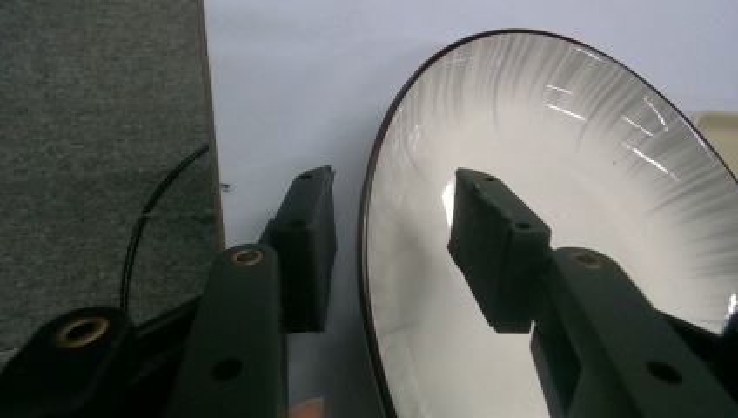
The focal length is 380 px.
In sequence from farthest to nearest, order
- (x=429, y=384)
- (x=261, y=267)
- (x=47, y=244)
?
(x=47, y=244), (x=429, y=384), (x=261, y=267)

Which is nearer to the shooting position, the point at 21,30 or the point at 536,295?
the point at 536,295

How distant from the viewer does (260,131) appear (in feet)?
0.376

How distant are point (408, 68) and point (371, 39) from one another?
0.059ft

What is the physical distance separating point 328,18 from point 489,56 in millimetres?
61

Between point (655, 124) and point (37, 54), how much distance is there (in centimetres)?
97.5

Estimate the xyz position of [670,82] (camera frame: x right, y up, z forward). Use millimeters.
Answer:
(191, 79, 234)

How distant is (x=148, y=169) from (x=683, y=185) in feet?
2.608

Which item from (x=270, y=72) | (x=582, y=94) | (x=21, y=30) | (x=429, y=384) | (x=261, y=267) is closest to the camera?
(x=261, y=267)

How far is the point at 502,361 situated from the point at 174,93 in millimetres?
866

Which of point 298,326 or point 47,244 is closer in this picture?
point 298,326

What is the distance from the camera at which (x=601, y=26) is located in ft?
0.726

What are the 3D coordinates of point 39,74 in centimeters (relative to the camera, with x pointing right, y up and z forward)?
(-62.1, 25.4, 70.8)

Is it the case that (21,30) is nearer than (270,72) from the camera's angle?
No

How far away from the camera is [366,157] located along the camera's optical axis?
127mm

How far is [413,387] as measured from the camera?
3.82 inches

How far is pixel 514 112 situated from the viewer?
0.145 meters

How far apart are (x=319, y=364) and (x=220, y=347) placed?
5.4 cm

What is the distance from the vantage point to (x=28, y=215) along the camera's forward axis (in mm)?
633

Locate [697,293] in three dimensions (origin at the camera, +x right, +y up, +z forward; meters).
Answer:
(0.136, -0.035, 0.154)

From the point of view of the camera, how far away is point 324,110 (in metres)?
0.126

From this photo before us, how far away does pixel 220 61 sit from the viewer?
117mm

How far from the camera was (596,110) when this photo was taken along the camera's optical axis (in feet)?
0.513
